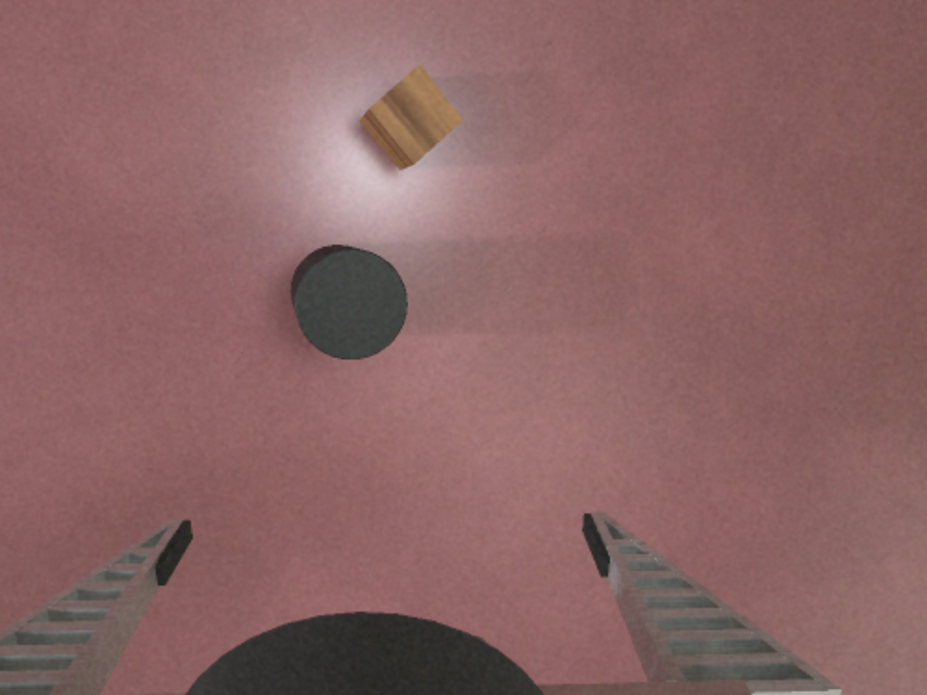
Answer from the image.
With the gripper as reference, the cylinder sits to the left.
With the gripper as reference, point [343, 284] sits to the left.
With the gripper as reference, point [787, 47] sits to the right.
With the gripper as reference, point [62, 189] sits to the left.
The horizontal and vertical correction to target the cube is 0 in to the right and 4 in up.
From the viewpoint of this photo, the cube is 9 in away.
